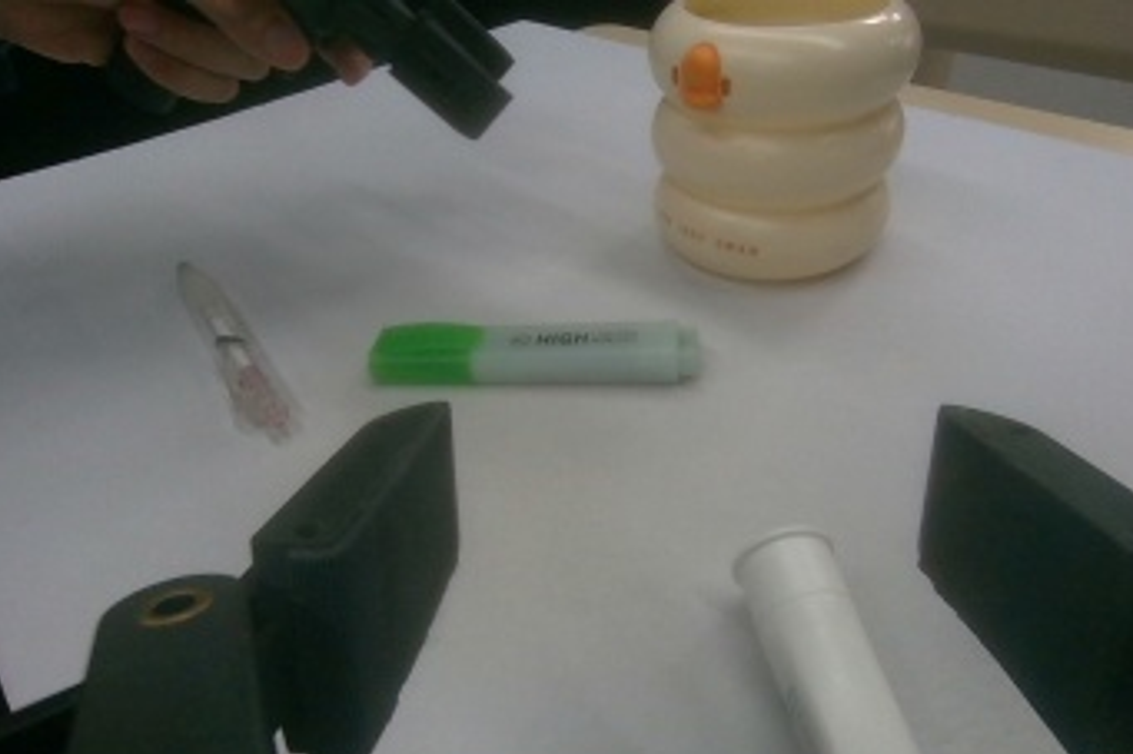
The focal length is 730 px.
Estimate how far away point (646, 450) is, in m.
0.24
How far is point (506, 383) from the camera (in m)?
0.27
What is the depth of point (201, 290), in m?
0.33
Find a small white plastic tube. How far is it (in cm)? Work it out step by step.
Position in the image: (852, 729)
Edges: (785, 694), (871, 657)
Span in the image = √((871 − 785)² + (694 − 657)²) = 94 px
Real span ≈ 2.0 cm
Depth = focal length × real span ÷ span in the image = 730 × 2.0 ÷ 94 = 15.5 cm
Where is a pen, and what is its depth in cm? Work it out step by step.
Position in the image: (420, 353)
Edges: (370, 353), (699, 353)
Span in the image = 699 − 370 = 329 px
Real span ≈ 12.1 cm
Depth = focal length × real span ÷ span in the image = 730 × 12.1 ÷ 329 = 26.8 cm
